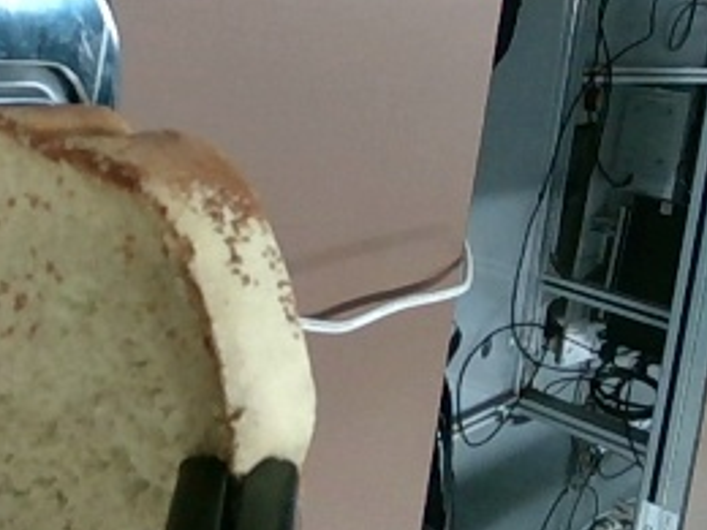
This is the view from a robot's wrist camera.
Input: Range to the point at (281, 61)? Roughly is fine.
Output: ~62cm
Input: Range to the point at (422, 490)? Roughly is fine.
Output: ~87cm
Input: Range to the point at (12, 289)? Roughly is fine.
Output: ~18cm
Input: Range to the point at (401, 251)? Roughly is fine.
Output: ~76cm
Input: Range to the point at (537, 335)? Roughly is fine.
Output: ~257cm
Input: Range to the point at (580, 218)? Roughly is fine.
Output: ~256cm
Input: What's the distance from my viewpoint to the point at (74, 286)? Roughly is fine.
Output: ~17cm
